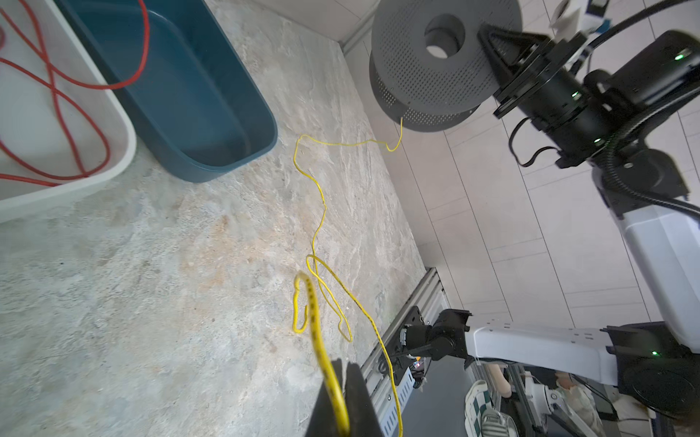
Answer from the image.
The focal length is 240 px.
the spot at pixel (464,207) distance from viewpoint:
72.8 cm
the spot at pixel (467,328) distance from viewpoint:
46.2 cm
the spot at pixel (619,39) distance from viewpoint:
48.7 cm
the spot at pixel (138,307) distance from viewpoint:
25.2 cm
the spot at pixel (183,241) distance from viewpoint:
29.8 cm
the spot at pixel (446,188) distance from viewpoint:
74.0 cm
